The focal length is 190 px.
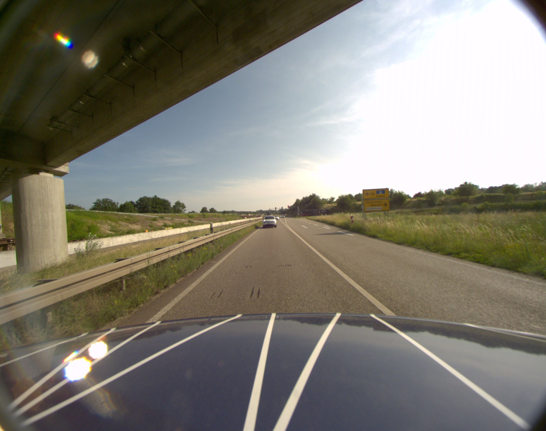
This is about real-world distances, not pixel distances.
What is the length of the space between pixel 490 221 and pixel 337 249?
9.82m

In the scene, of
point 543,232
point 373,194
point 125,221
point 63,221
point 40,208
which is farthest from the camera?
point 125,221

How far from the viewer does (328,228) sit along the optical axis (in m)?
19.7

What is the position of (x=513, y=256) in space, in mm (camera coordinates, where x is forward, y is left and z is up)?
(5388, -6712, -1086)

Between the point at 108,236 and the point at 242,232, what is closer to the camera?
the point at 242,232

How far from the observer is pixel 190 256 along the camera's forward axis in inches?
285

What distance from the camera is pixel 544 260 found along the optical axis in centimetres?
511

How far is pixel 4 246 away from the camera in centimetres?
2709

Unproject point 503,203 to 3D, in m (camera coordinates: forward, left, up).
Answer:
(79.42, -94.84, 5.93)

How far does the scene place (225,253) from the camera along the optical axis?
8.63m

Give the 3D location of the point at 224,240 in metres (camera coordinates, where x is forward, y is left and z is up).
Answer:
(10.96, 2.86, -1.29)

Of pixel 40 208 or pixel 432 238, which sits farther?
pixel 40 208

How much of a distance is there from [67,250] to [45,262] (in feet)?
4.22

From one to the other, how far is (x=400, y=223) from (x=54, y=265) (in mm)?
20743

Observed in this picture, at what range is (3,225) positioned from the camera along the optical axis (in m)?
27.9

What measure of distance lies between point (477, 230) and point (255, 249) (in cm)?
1024

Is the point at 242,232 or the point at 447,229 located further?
the point at 242,232

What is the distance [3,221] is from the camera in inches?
1098

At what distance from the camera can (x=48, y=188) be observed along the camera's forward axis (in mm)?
10294

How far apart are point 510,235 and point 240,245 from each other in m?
12.1

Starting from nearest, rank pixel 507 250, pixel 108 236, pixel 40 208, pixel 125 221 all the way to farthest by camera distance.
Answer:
pixel 507 250
pixel 40 208
pixel 108 236
pixel 125 221

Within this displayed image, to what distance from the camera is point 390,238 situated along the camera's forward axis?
11088 mm

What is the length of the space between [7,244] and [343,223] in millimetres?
46101
